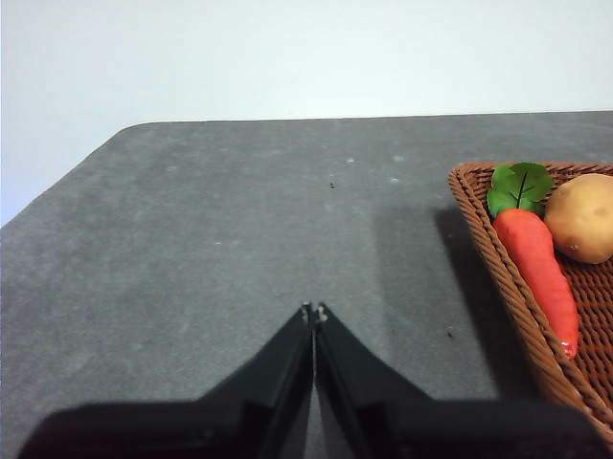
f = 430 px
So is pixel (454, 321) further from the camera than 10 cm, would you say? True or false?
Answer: True.
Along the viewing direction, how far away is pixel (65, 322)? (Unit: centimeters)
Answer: 31.1 cm.
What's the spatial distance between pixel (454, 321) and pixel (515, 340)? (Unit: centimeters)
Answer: 3.9 cm.
